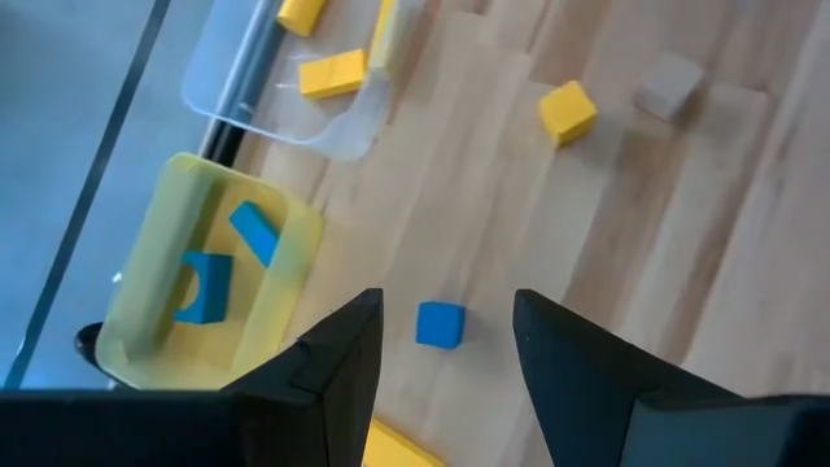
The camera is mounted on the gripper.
**Question:** Of the two, the yellow bin and the small blue cube located at [440, 324], which one is farther back? Reply in plain English.
**Answer:** For the yellow bin versus the small blue cube located at [440, 324], the deeper object is the yellow bin.

**Question:** Range to the tan cube located at [668, 86]? Give it in inches. Reply in plain English.
**Answer:** From where the picture was taken, the tan cube located at [668, 86] is about 11.0 inches away.

**Question:** Quick check: width of the small blue cube located at [440, 324]? Give it in inches. Reply in plain English.
**Answer:** A gripper closing on the small blue cube located at [440, 324] needs an opening of about 1.3 inches.

